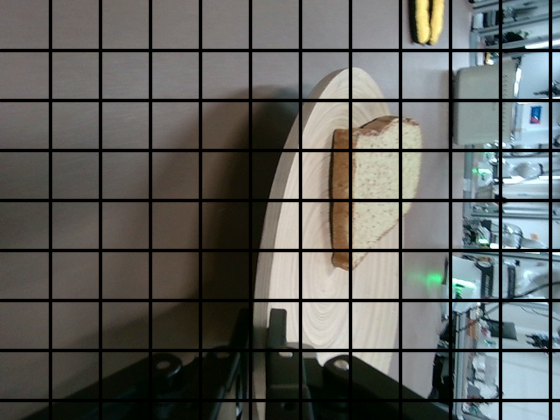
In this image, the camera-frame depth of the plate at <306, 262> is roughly 0.230 m.
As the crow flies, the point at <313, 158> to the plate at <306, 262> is 0.070 m.
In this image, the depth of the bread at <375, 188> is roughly 0.265 m.
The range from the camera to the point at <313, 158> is 0.210 m.
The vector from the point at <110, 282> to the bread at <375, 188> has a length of 0.197 m.
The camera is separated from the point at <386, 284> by 0.355 m.
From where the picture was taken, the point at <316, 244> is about 0.241 m away.
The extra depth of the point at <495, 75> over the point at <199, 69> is 0.843 m.
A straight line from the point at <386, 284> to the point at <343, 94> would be 0.215 m long.
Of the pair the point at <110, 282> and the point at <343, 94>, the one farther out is the point at <343, 94>.
